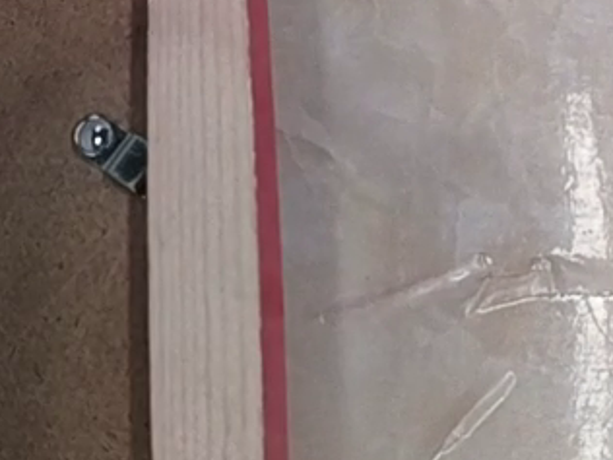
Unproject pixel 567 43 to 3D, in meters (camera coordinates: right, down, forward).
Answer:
(0.067, -0.047, 0.163)

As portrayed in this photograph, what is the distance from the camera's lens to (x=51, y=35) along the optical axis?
0.547 ft

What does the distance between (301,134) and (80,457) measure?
9.0 cm

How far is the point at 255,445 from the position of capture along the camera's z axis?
86mm

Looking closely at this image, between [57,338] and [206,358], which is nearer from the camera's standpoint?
[206,358]

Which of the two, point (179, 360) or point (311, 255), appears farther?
point (311, 255)

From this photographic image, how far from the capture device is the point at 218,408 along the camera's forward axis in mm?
88

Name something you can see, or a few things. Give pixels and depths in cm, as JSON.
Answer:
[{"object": "small metal clip", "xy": [109, 148], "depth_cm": 15.7}]

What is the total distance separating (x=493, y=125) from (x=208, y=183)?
0.088 metres

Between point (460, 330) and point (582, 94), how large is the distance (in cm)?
6.7

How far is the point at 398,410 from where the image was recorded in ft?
0.477

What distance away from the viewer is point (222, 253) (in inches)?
3.67

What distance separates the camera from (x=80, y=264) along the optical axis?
154 millimetres

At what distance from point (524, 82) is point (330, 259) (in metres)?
0.065

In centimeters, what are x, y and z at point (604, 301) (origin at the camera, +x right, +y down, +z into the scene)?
(7.0, 1.5, 14.9)

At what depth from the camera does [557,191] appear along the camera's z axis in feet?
0.509

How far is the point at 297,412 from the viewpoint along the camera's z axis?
146 mm
